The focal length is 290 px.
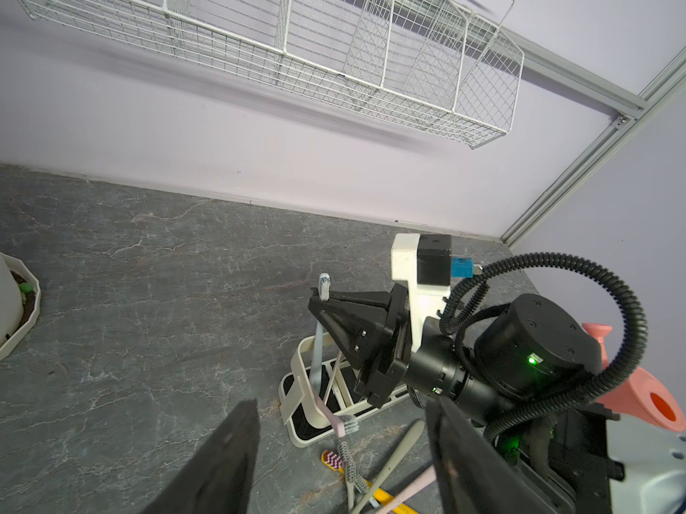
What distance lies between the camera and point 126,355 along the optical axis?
13.62 inches

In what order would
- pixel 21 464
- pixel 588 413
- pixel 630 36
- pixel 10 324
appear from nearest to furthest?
pixel 588 413 < pixel 21 464 < pixel 10 324 < pixel 630 36

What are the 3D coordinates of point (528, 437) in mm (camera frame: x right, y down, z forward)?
(142, 130, 225)

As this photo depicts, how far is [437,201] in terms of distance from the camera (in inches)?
28.88

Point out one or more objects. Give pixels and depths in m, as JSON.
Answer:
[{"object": "pink toothbrush", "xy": [336, 422], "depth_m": 0.282}, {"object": "cream-white toothbrush holder", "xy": [301, 400], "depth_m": 0.316}, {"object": "pale blue toothbrush", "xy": [324, 288], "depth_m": 0.291}]

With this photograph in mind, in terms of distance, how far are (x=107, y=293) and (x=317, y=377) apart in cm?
30.6

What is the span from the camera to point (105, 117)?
1.493 feet

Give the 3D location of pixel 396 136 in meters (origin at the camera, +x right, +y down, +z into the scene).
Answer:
(0.109, -0.230, 0.586)

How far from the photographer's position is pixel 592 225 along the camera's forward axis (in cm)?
70.9

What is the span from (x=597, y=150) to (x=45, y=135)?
3.636ft

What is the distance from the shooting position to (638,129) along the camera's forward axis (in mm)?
639

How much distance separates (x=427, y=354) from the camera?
256 millimetres

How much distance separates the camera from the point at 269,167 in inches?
22.64

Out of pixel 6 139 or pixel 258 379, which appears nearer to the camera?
pixel 258 379

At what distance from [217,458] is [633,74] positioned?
0.882 metres

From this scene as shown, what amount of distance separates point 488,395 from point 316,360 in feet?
0.522

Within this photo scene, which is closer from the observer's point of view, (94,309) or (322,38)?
(94,309)

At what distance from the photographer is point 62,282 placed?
371mm
